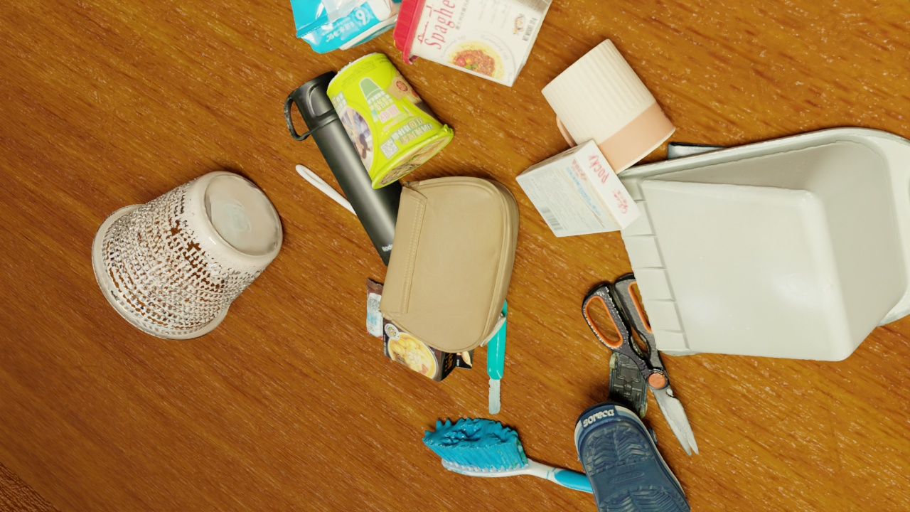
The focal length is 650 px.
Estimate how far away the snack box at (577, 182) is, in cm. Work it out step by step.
Edge pixels: (563, 151), (616, 231)
Actual span parallel to the image plane ~ 9.8 cm
Span in pixels = sqrt((616 - 563)**2 + (231 - 151)**2) = 96 px
Distance = focal length * actual span / span in pixels = 650 * 9.8 / 96 = 66.4 cm
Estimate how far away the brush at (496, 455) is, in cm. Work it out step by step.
Edge pixels: (435, 453), (584, 474)
Actual span parallel to the image plane ~ 21.8 cm
Span in pixels = sqrt((584 - 435)**2 + (474 - 453)**2) = 150 px
Distance = focal length * actual span / span in pixels = 650 * 21.8 / 150 = 94.5 cm
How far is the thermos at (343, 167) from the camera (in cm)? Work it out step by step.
Edge pixels: (291, 92), (389, 258)
Actual span parallel to the image plane ~ 24.3 cm
Span in pixels = sqrt((389 - 291)**2 + (258 - 92)**2) = 193 px
Distance = focal length * actual span / span in pixels = 650 * 24.3 / 193 = 81.8 cm
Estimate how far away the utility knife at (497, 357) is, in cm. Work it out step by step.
Edge pixels: (505, 302), (497, 413)
Actual span parallel to the image plane ~ 15.3 cm
Span in pixels = sqrt((505 - 497)**2 + (413 - 302)**2) = 111 px
Distance = focal length * actual span / span in pixels = 650 * 15.3 / 111 = 89.6 cm
